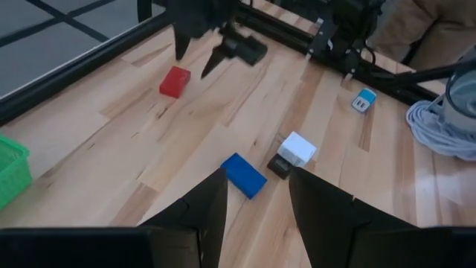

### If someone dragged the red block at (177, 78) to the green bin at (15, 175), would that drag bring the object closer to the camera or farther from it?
closer

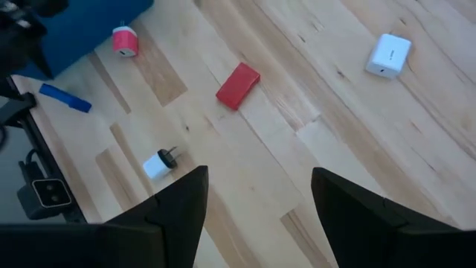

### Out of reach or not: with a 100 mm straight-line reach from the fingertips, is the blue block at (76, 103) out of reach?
yes

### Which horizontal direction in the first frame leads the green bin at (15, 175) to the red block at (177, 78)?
right

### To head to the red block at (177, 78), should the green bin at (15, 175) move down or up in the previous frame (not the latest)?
up

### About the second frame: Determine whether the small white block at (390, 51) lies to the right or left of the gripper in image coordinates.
right

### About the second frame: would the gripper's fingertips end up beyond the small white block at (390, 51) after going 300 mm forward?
yes

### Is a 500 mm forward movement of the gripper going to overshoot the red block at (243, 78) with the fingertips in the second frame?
yes

